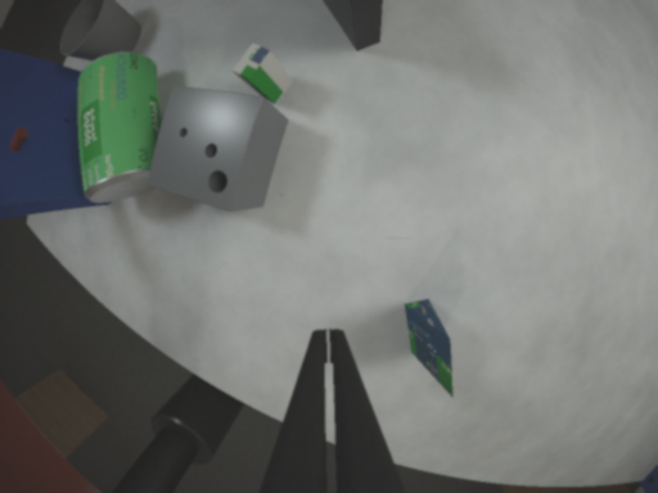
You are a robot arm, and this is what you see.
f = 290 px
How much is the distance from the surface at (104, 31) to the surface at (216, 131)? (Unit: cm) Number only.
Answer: 19
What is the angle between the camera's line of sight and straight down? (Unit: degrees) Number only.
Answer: 13
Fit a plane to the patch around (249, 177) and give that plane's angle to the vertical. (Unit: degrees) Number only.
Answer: 0
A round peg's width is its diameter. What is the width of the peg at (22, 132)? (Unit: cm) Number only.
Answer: 1
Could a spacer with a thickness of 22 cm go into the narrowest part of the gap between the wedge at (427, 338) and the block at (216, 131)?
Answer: No.
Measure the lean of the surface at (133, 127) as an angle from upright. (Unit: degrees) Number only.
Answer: 28
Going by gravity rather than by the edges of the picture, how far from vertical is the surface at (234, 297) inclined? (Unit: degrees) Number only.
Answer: 90
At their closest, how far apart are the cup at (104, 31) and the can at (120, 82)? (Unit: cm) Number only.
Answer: 4
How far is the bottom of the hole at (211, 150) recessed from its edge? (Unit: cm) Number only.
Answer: 1
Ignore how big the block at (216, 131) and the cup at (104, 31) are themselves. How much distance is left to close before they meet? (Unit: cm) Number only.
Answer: 13
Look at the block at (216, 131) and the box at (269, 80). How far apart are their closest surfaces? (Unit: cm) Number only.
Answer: 1
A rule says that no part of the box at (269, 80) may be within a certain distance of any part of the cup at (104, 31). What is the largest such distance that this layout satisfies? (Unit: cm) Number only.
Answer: 17
